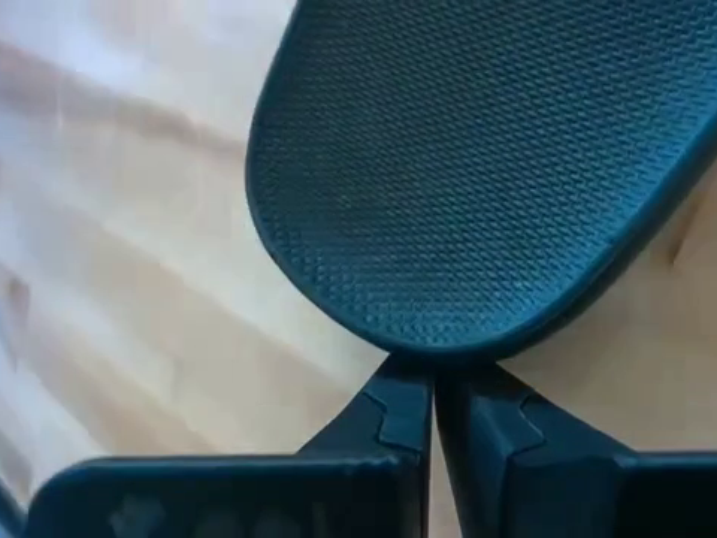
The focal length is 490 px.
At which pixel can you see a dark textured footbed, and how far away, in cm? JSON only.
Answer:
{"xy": [519, 150], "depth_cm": 8.4}

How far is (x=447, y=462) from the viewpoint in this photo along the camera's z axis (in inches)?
3.55

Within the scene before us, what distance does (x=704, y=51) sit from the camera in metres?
0.071

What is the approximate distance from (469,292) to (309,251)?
0.120ft

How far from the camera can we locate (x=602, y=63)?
7.8 centimetres

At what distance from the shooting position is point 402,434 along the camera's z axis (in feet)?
0.202

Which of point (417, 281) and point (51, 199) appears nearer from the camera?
point (417, 281)

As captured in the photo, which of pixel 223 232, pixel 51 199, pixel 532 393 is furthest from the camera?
pixel 51 199

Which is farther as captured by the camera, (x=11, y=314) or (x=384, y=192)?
(x=11, y=314)

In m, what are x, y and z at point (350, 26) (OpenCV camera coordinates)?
(-0.002, -0.052, 0.104)

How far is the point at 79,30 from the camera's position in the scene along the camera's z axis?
0.626 feet

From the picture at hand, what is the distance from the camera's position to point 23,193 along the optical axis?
22.2 centimetres

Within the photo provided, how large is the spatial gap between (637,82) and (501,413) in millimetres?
57

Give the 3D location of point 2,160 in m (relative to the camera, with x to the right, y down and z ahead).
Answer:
(-0.160, -0.049, 0.232)

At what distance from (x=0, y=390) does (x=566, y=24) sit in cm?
28.2

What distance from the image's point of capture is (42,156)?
0.211 metres

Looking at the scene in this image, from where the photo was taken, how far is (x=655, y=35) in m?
0.074
